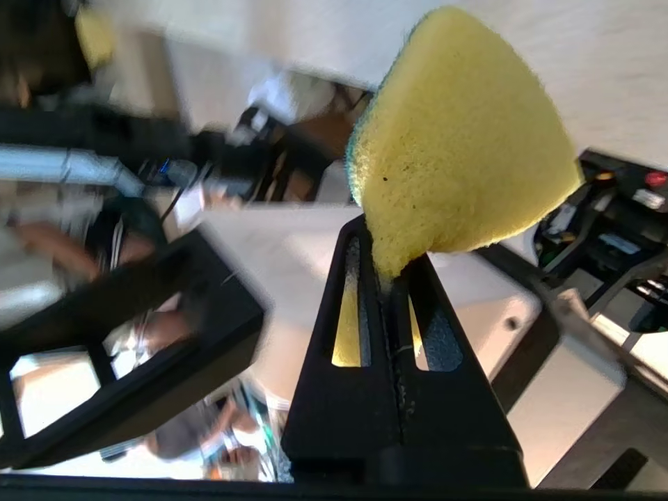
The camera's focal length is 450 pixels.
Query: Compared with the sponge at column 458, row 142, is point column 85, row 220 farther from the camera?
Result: Yes.
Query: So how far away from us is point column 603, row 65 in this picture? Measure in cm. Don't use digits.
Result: Twenty-five centimetres.
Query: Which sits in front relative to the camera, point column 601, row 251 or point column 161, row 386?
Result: Point column 161, row 386.
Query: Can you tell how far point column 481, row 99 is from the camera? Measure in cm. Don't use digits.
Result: Twelve centimetres.
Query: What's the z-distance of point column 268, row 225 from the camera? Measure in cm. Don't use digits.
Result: Thirty-three centimetres.
